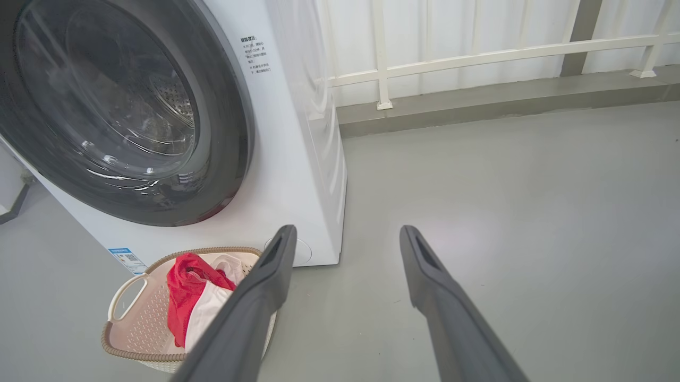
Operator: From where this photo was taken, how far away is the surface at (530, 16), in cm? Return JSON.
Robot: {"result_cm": 110.2}
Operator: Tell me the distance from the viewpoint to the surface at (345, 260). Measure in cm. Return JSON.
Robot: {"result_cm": 68.3}
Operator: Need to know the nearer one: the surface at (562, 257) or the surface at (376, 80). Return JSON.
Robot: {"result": "surface at (562, 257)"}
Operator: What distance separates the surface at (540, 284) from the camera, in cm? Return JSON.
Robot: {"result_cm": 53.5}
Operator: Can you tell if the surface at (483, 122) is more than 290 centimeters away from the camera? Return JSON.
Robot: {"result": false}
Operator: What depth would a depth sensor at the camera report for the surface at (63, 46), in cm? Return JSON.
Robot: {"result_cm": 39.8}
